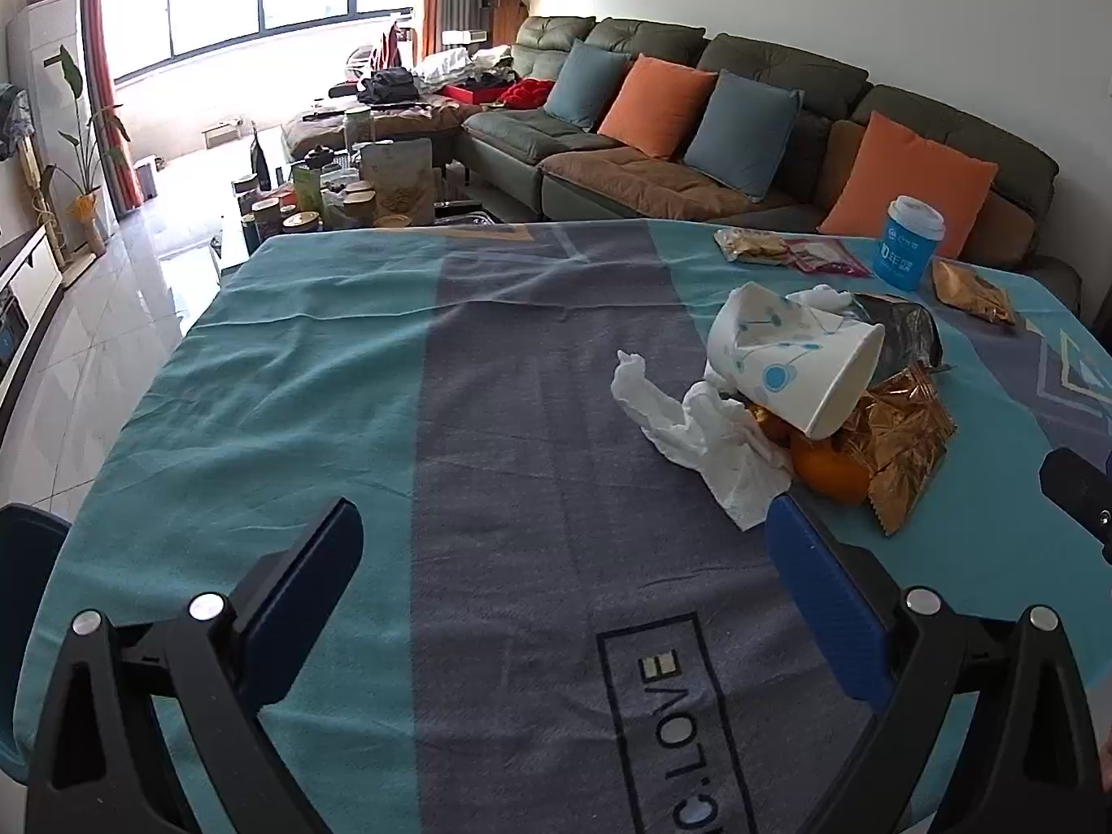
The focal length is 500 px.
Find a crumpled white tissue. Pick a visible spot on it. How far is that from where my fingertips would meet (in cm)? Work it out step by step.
Where the fingertips would meet: pixel (562, 486), depth: about 13.1 cm
Crumpled white tissue: pixel (711, 433), depth: about 20.6 cm
Forward = object depth - fingertip depth = 20.6 - 13.1 = 7.5 cm
Right of the fingertips: about 6.3 cm
Down from the fingertips: about -0.2 cm
Total distance = sqrt(forward^2 + right^2 + down^2) = sqrt(7.5^2 + 6.3^2 + (-0.2)^2) = 9.8 cm
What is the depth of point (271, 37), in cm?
346.6
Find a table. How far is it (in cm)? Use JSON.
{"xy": [333, 360], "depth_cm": 27.0}
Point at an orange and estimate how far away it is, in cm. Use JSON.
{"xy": [829, 469], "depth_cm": 20.2}
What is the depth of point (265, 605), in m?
0.064
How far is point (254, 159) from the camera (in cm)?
131.8
